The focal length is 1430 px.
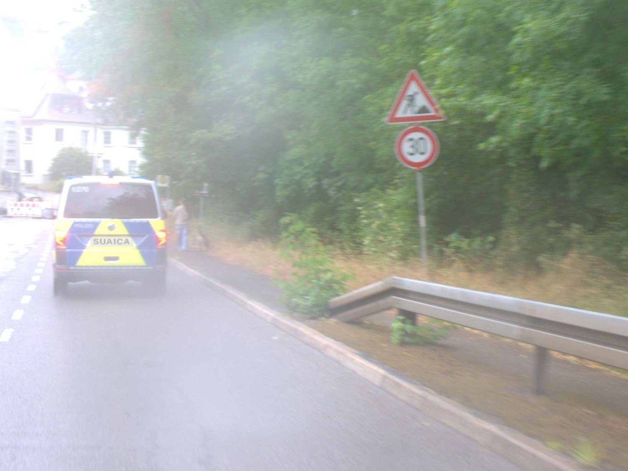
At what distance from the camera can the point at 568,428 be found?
879cm

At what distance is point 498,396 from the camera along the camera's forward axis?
10.4 m

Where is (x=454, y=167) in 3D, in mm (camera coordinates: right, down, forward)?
(2057, -995, 20925)

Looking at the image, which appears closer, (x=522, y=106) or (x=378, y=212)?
(x=522, y=106)

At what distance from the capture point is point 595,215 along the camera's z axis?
20.1 metres

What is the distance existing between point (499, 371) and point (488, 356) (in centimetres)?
149

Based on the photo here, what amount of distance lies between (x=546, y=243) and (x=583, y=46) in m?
6.44

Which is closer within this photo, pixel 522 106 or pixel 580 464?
pixel 580 464

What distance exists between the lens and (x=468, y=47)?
54.5 feet

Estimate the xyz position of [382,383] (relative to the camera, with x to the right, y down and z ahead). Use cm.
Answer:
(58, 124, 1205)

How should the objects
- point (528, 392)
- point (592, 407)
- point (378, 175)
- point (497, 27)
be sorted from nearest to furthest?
point (592, 407) → point (528, 392) → point (497, 27) → point (378, 175)

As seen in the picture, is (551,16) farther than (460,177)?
No

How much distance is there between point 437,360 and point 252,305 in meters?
8.84

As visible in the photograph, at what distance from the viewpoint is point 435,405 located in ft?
33.8

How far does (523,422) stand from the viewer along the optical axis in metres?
9.15

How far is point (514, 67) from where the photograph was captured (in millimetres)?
16856

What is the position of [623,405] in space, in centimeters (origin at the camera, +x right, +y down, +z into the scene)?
(214, 117, 991)

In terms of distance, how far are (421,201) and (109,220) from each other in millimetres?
4869

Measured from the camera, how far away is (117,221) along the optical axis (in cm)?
2242

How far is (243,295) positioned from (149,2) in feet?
68.3

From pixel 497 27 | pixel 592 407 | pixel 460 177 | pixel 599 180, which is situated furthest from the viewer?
pixel 460 177

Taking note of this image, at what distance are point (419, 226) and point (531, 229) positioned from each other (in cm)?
336

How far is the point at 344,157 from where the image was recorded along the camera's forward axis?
1288 inches
